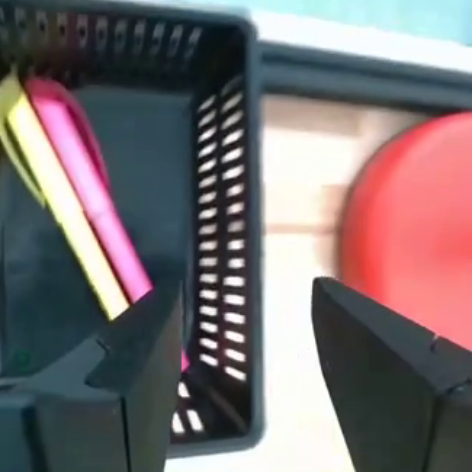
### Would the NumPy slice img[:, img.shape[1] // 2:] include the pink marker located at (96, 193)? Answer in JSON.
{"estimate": "no"}

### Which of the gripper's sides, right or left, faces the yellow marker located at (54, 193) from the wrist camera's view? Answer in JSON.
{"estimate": "left"}

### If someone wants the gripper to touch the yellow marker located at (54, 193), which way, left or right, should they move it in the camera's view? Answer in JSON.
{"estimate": "left"}

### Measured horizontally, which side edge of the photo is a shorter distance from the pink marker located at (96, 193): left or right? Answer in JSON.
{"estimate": "left"}

